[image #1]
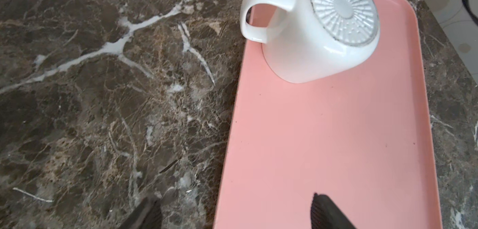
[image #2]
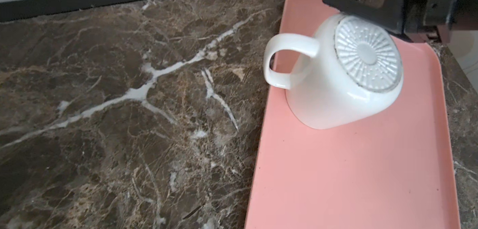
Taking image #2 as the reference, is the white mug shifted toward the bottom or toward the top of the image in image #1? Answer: toward the top
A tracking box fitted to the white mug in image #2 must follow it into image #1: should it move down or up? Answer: up
